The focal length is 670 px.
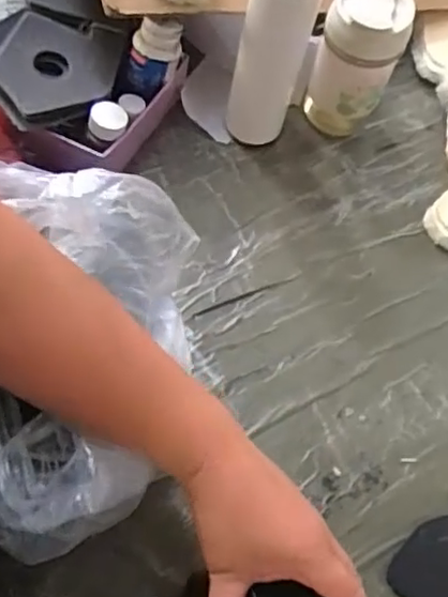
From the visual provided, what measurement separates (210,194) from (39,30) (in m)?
0.237

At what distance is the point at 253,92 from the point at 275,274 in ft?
0.712

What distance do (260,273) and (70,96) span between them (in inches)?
9.99

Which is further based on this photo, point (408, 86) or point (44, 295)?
point (408, 86)

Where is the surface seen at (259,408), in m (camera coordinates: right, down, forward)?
(0.032, 0.102, 0.616)

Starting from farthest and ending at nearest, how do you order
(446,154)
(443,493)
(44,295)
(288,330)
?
(446,154) → (288,330) → (443,493) → (44,295)

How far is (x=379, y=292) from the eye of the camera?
2.257 feet

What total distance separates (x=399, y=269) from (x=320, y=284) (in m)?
0.087

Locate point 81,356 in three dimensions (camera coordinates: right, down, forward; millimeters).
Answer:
(-84, 35, 389)

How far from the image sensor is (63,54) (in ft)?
2.189

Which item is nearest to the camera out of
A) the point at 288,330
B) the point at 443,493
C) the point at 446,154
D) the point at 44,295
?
the point at 44,295

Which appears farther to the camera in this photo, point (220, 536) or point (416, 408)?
point (416, 408)

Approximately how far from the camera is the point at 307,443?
60.5 centimetres

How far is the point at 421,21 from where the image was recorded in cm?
81.2

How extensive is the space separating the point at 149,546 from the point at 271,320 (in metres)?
0.241

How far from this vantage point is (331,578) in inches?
15.51

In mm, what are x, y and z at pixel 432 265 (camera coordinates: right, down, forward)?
(217, -34, 708)

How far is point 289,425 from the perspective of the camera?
61.0 cm

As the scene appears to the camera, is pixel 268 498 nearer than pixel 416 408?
Yes

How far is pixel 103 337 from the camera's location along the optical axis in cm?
39.0

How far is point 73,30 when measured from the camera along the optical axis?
2.223 ft

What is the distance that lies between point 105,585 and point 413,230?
1.533ft

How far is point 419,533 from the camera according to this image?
0.574 metres
